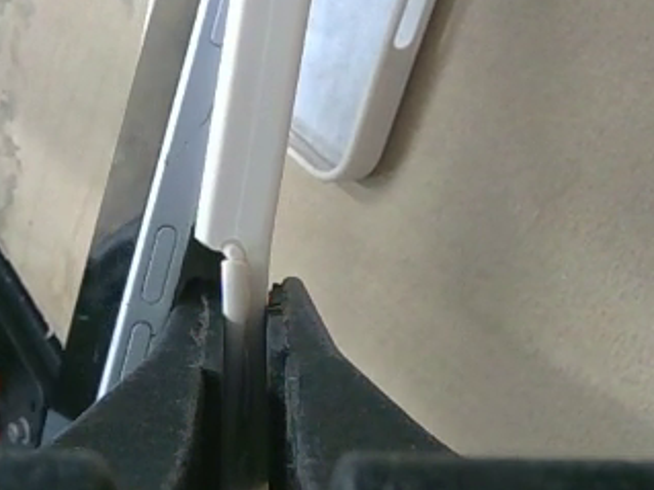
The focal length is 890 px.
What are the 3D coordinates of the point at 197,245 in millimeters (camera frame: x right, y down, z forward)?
(-19, 0, 130)

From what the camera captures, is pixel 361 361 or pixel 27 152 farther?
pixel 27 152

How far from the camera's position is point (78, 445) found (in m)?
0.08

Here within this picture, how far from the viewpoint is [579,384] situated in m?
0.20

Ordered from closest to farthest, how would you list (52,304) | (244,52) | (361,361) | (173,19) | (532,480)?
(532,480)
(244,52)
(173,19)
(361,361)
(52,304)

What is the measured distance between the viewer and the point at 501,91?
20.5 cm

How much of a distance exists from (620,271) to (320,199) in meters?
0.10

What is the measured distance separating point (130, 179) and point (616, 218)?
0.10 m

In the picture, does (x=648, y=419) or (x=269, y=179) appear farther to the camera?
(x=648, y=419)

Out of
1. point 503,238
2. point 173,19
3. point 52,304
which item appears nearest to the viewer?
point 173,19

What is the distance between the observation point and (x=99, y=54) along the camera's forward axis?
36.4cm

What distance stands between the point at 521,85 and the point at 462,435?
0.09 m

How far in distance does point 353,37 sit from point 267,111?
0.388ft

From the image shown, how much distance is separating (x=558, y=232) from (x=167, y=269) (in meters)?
0.10

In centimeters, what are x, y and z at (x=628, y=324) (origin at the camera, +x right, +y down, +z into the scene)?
(6.1, 1.6, 18.7)

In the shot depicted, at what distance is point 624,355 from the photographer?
188mm

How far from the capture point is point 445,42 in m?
0.22

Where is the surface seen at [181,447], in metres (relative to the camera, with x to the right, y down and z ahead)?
(-0.013, 0.018, 0.079)

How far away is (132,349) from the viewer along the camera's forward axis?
5.42 inches

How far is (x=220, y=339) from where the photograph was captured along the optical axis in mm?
114

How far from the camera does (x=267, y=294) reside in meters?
0.13

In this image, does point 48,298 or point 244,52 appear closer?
point 244,52

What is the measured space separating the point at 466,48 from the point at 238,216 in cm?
10.5
